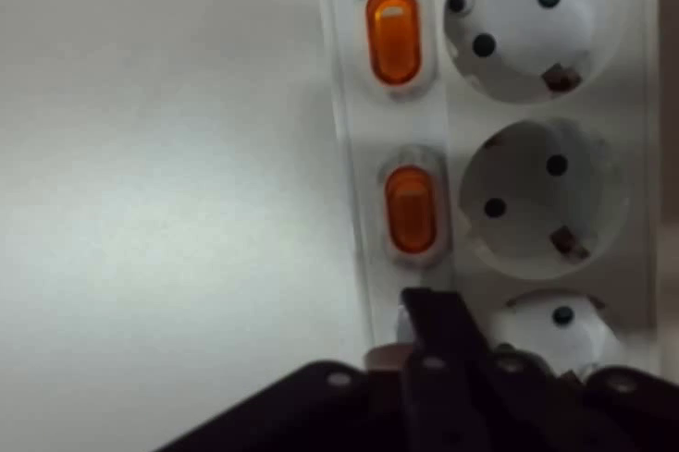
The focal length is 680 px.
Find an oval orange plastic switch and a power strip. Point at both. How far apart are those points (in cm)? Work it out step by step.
Oval orange plastic switch: pixel (393, 10), depth ≈ 15.3 cm
Power strip: pixel (491, 22), depth ≈ 16.5 cm
Difference in the image plane ≈ 2.5 cm
Depth difference = 16.5 - 15.3 = 1.2 cm
Straight-line distance = √(difference in the image plane² + depth difference²) = √(2.5² + 1.2²) = 2.8 cm
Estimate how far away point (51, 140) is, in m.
0.214
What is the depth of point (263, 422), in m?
0.107
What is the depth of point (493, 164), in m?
0.178
